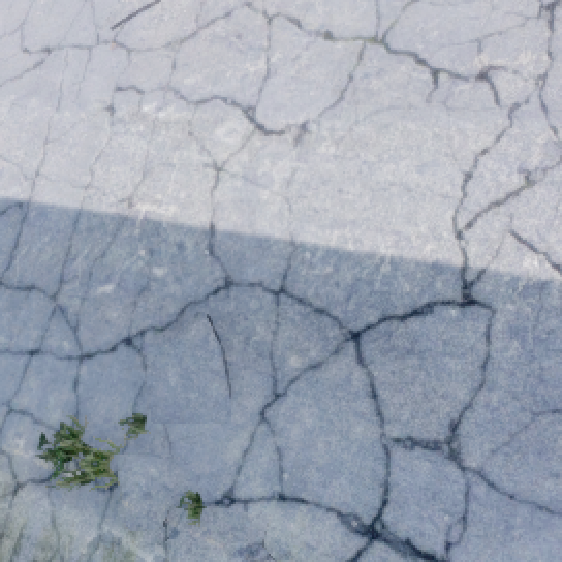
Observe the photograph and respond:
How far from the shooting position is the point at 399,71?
15.0 feet

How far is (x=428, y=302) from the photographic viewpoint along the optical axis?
156 inches

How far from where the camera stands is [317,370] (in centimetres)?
409

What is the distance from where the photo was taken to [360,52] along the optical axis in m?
4.77

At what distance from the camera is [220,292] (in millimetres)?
4560

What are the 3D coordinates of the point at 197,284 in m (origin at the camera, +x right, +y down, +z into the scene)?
(-0.61, 0.02, 4.66)

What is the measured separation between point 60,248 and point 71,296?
468 millimetres

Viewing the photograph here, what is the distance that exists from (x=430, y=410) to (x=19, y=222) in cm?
382

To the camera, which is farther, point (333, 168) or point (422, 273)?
point (333, 168)

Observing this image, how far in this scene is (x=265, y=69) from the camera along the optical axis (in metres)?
5.07

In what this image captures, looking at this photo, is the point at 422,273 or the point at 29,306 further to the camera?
the point at 29,306

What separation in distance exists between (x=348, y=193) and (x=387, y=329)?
99 cm

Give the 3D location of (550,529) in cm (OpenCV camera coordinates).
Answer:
(131, 122, 335)

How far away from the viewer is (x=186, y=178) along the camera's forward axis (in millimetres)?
5018

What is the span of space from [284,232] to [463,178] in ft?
3.94

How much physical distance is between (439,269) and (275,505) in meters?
1.70

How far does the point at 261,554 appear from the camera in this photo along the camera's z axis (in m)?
3.83

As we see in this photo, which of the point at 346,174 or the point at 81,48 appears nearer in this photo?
the point at 346,174

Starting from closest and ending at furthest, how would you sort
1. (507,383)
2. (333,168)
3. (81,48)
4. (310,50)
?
(507,383) < (333,168) < (310,50) < (81,48)

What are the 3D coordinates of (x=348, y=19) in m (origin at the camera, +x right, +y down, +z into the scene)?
(0.48, -1.94, 4.91)

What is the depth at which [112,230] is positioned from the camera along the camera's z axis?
16.9 ft

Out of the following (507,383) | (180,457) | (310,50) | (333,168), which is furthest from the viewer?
(310,50)

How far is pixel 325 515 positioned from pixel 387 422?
0.63 metres
